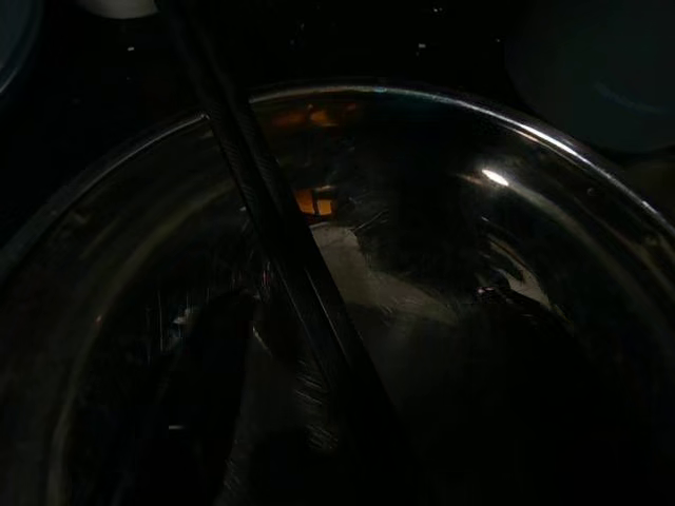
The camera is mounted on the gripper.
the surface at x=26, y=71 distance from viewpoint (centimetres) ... 21.8
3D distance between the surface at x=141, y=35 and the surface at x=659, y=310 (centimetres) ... 27.5
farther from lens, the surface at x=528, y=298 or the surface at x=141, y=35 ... surface at x=141, y=35
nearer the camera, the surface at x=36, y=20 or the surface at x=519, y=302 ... surface at x=519, y=302
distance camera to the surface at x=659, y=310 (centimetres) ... 9.4
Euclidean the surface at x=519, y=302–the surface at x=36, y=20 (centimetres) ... 26.8
